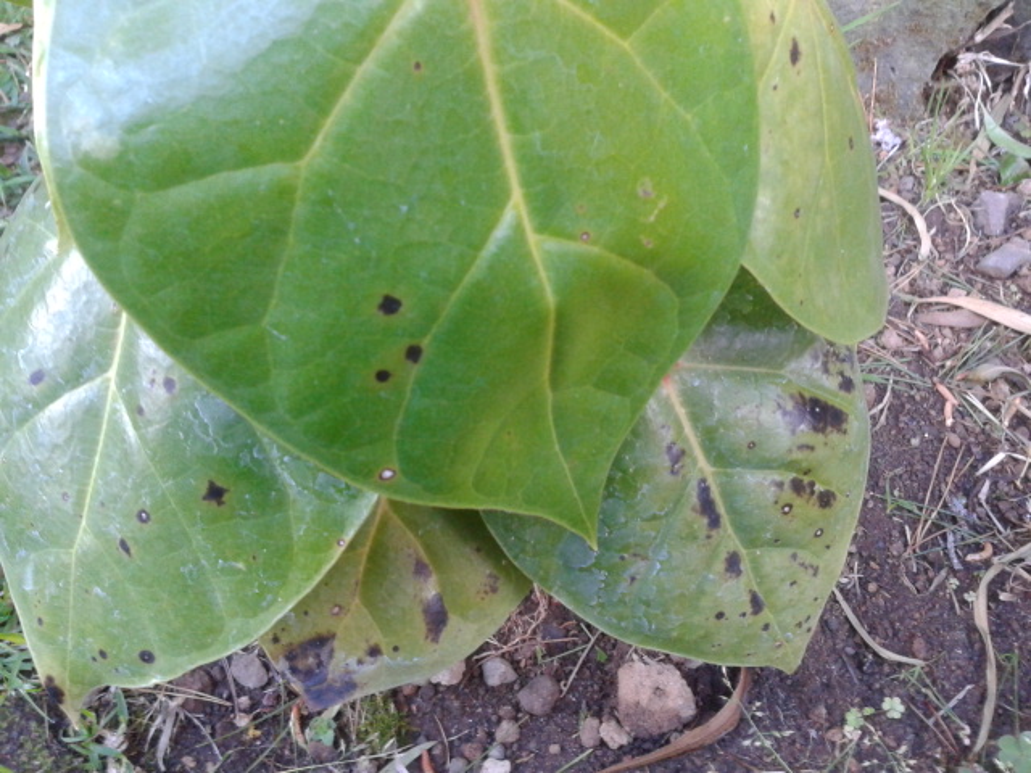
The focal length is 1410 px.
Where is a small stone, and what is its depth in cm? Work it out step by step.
Position in the image: (653, 699)
Opposite edges: (617, 680), (690, 719)
Size in the image = sqrt((690 - 617)^2 + (719 - 680)^2) = 83 px
Real size ≈ 3.3 cm
Depth = focal length * real size / size in the image = 1410 * 3.3 / 83 = 56.1 cm
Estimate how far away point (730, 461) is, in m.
0.439
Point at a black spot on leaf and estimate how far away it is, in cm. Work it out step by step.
Position in the image: (814, 416)
Opposite edges: (782, 409), (848, 422)
Size in the image = sqrt((848 - 782)^2 + (422 - 409)^2) = 67 px
Real size ≈ 2.1 cm
Depth = focal length * real size / size in the image = 1410 * 2.1 / 67 = 44.2 cm
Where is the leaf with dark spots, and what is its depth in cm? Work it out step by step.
Position in the image: (400, 601)
Opposite edges: (287, 672), (496, 546)
Size in the image = sqrt((496 - 287)^2 + (672 - 546)^2) = 244 px
Real size ≈ 8.0 cm
Depth = focal length * real size / size in the image = 1410 * 8.0 / 244 = 46.2 cm
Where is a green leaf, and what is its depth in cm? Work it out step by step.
Position in the image: (722, 498)
Opposite edges: (625, 636), (828, 343)
Size in the image = sqrt((828 - 625)^2 + (636 - 343)^2) = 356 px
Real size ≈ 11.1 cm
Depth = focal length * real size / size in the image = 1410 * 11.1 / 356 = 44.0 cm
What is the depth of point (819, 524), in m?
0.446
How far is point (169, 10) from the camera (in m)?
0.291
